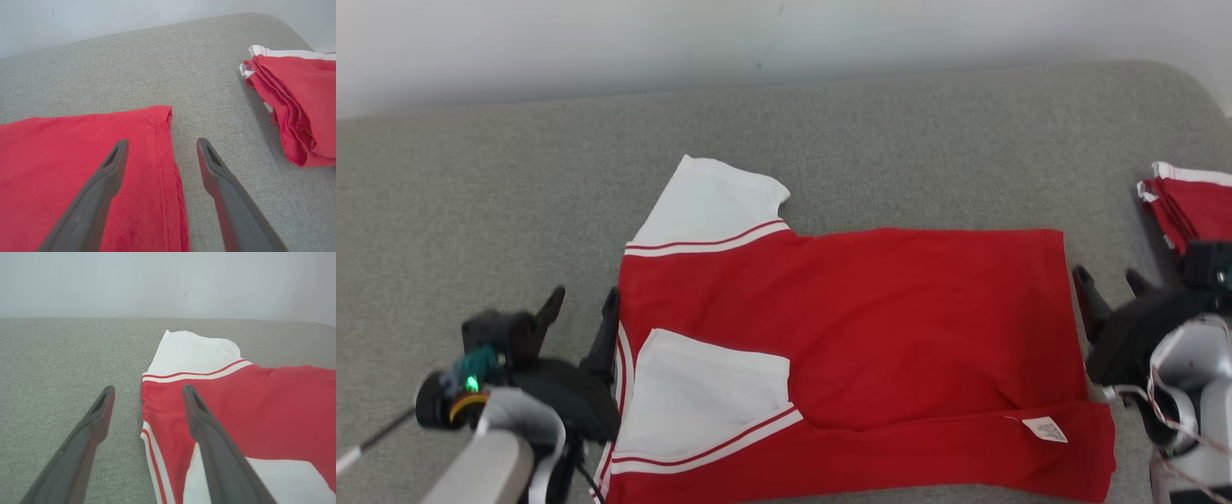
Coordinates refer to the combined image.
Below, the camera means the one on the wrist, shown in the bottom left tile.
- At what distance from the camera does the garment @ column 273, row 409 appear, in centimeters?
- Roughly 21.2 centimeters from the viewpoint.
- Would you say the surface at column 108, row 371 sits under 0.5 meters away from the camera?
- yes
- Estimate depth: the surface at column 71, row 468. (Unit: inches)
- The depth is 2.2 inches.
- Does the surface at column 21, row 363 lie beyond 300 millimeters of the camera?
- no
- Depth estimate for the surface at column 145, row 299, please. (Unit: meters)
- Roughly 0.461 meters.
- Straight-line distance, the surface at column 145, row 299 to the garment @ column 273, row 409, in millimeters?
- Estimated: 397 millimeters.
